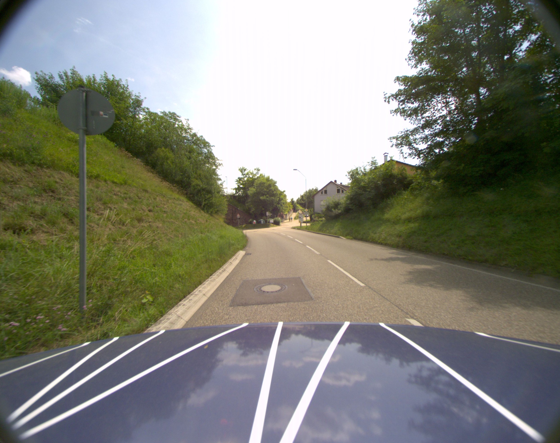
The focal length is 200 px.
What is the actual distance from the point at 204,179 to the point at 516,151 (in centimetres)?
2004

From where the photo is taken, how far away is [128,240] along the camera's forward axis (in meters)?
5.22

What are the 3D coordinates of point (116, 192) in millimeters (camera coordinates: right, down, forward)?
(-6630, -1248, 7897)

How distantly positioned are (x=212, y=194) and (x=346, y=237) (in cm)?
1253

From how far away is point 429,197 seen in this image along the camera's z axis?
11663 mm

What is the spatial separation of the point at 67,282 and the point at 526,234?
10.9 m

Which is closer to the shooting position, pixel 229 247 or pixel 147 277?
pixel 147 277

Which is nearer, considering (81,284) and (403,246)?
(81,284)

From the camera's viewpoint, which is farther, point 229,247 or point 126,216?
point 229,247

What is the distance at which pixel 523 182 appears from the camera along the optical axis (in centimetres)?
785

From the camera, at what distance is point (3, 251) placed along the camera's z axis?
2935mm

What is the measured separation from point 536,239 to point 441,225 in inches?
135

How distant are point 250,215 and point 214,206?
34709 mm

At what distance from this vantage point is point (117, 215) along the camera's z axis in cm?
617

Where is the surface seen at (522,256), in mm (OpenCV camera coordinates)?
(6751, 923, 5501)

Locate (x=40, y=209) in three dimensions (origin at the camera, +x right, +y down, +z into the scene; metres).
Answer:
(-5.44, -0.33, 4.45)

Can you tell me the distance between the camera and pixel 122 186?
8689 millimetres

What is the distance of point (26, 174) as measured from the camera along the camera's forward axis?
16.5ft

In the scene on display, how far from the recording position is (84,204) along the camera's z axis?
5.53 m

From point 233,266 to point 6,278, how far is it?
515cm

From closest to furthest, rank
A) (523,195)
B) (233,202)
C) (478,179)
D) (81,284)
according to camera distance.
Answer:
(81,284)
(523,195)
(478,179)
(233,202)

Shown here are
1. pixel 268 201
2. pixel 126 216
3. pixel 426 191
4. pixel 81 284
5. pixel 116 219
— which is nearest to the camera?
pixel 81 284

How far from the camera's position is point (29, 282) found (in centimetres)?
274
